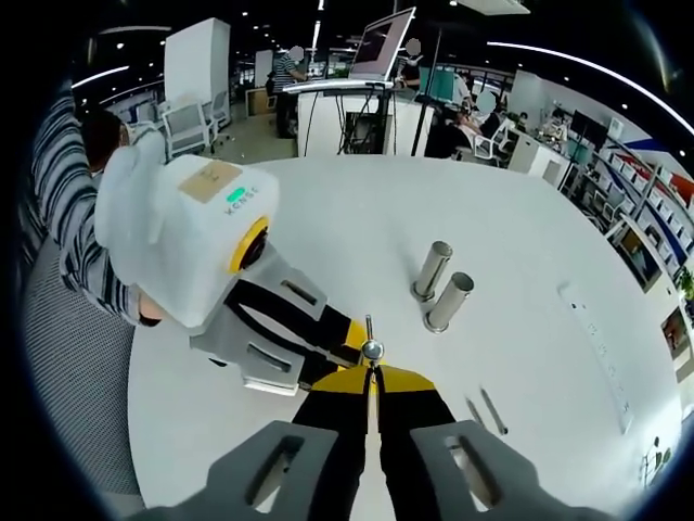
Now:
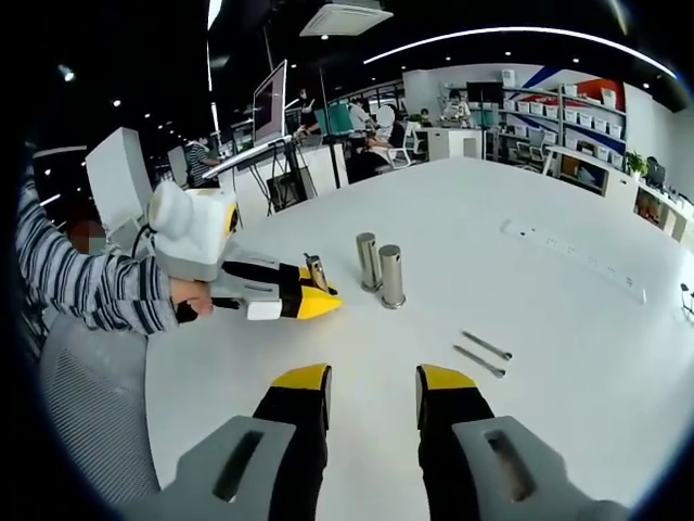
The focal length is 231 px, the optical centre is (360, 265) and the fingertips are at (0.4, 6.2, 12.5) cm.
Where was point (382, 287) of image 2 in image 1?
[432, 303]
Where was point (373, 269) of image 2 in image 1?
[432, 280]
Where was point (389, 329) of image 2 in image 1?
[420, 352]
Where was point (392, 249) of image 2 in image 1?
[466, 281]
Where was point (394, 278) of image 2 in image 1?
[451, 307]
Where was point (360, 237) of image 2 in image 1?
[438, 245]
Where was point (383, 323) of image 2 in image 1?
[419, 341]
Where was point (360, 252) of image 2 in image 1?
[430, 258]
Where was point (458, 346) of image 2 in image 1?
[470, 401]
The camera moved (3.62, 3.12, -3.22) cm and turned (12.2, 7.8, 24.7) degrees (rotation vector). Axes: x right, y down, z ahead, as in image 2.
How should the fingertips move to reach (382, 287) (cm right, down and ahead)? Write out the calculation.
In image 1: (432, 303)
Lens distortion: small
With the camera's turn undone = (432, 303) rotated by (-12.2, -7.8, -24.7) degrees = (422, 324)
Parallax in x = 422 - 382 = 40 px
Pixels from centre = 422 - 360 = 62 px
Depth = (focal length * move right - pixels from centre * move ahead) / parallax = (231 * 3.62 - 62 * (-3.22)) / 40 = (836.22 - (-199.64)) / 40 = 1035.86 / 40 = 25.9 cm
Right of the camera = (x - centre x) * depth / focal length = (382 - 360) * 25.9 / 231 = 2.5 cm
Down from the camera = (y - centre y) * depth / focal length = (287 - 265) * 25.9 / 231 = 2.5 cm
From the fingertips = (right, down, depth) - fingertips = (2.5, 2.5, 25.9) - (0.4, 6.2, 12.5) = (2.1, -3.7, 13.4) cm
Between the fingers? no
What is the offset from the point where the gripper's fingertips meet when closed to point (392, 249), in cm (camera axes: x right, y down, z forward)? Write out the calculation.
In image 1: (466, 281)
Lens distortion: too large to triangulate
Depth by eye ~ 20.4 cm
Right of the camera = (x - centre x) * depth / focal length = (392 - 360) * 20.4 / 231 = 2.8 cm
Down from the camera = (y - centre y) * depth / focal length = (249 - 265) * 20.4 / 231 = -1.4 cm
From the fingertips = (right, down, depth) - fingertips = (2.8, -1.4, 20.4) - (0.4, 6.2, 12.5) = (2.4, -7.6, 7.9) cm
Between the fingers? no
